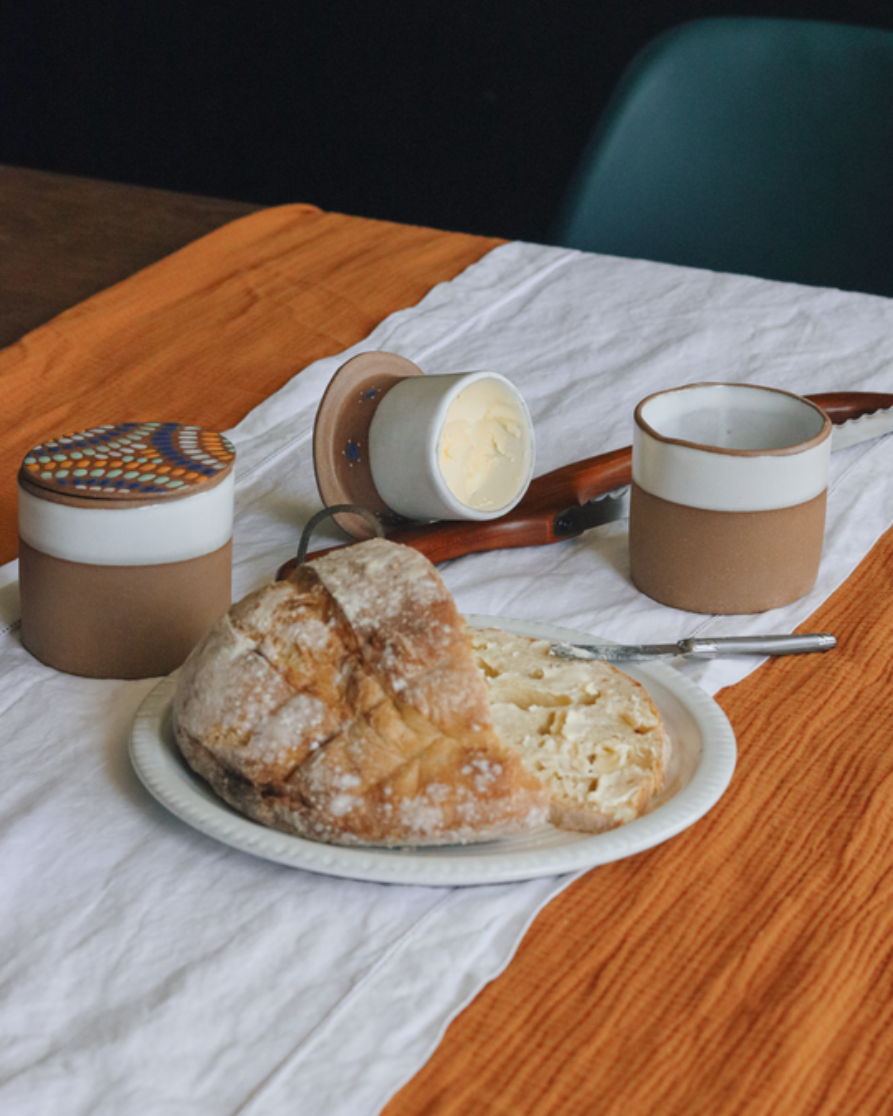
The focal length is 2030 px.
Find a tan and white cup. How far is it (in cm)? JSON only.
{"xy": [124, 548], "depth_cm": 90.3}
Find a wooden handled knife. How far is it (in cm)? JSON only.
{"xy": [591, 491], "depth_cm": 112.0}
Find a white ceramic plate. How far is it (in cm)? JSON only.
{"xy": [463, 860], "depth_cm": 78.2}
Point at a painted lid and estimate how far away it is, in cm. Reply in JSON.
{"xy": [129, 462], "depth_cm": 92.1}
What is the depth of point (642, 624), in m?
1.017
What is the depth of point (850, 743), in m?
0.905
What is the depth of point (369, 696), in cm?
80.6
